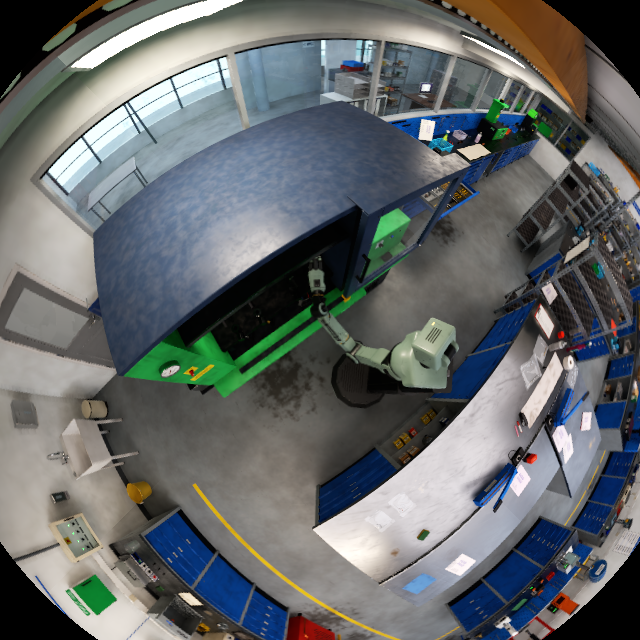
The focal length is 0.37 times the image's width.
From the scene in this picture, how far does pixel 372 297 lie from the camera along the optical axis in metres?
2.646

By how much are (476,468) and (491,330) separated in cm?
176.1

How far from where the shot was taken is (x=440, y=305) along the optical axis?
2.625 m

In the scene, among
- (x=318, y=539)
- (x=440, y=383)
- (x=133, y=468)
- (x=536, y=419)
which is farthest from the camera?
(x=133, y=468)

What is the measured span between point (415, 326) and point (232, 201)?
2.303 meters

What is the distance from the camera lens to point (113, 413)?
217.8 centimetres

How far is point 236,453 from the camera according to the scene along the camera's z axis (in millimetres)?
2142

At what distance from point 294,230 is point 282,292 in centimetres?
80.0

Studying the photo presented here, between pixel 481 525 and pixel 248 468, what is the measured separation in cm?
238.5

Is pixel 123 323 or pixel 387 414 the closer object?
pixel 123 323

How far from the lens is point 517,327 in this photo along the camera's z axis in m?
1.771

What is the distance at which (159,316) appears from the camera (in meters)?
0.741

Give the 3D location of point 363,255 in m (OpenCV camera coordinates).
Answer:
(0.227, -0.337, 1.180)

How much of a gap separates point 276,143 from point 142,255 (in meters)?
0.907

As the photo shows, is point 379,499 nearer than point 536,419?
Yes

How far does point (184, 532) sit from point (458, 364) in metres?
3.823

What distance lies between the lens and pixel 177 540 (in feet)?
4.550

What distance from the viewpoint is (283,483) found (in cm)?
205.6

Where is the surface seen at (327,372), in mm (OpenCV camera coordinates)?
(78, 548, 2407)

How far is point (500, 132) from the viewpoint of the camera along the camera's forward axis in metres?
2.427

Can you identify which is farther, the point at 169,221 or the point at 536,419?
the point at 536,419

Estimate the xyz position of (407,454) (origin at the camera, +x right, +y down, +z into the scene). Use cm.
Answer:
(74.8, 115.0, 168.4)

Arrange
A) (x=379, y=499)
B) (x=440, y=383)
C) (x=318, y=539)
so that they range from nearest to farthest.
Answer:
(x=440, y=383) → (x=379, y=499) → (x=318, y=539)
